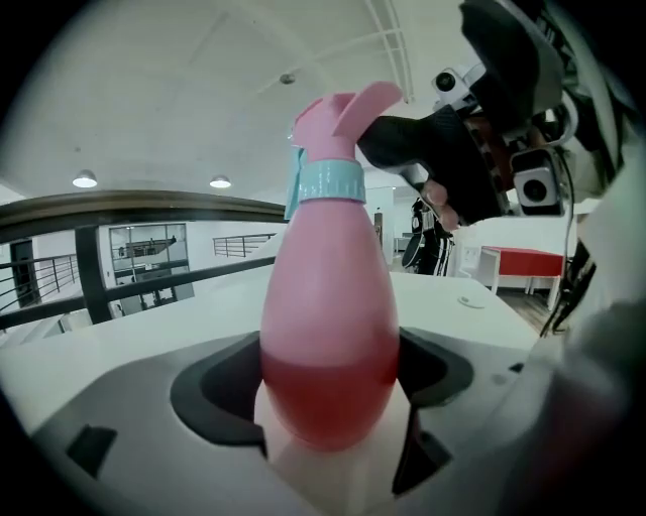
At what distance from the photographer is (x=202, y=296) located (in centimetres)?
35.3

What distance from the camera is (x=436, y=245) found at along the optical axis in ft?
4.412

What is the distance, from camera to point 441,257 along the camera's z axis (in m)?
1.366

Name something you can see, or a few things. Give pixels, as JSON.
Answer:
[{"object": "teal collar", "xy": [330, 183]}]
